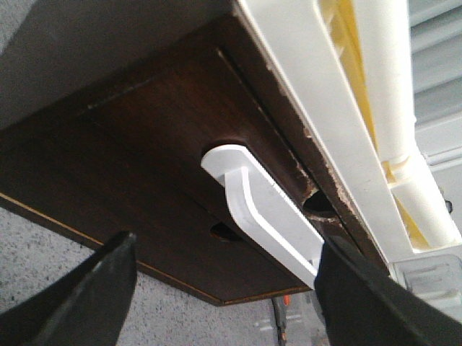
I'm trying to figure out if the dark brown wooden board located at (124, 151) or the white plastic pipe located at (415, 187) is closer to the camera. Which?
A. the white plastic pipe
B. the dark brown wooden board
B. the dark brown wooden board
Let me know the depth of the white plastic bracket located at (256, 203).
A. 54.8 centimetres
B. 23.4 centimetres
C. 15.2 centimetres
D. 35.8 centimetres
B. 23.4 centimetres
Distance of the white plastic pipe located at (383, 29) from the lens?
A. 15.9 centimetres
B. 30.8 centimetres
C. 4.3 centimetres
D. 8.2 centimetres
A. 15.9 centimetres
